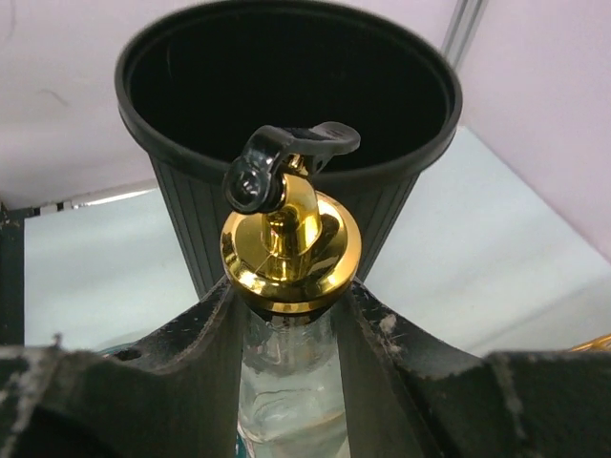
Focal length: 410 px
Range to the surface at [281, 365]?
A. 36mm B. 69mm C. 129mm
C
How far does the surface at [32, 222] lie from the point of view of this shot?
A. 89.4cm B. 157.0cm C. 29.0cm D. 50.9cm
D
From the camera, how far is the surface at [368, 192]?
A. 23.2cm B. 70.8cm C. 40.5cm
A
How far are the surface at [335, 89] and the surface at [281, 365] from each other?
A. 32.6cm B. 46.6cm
A
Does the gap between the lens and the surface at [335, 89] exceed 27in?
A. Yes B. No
B
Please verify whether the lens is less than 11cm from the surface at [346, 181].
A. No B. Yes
A
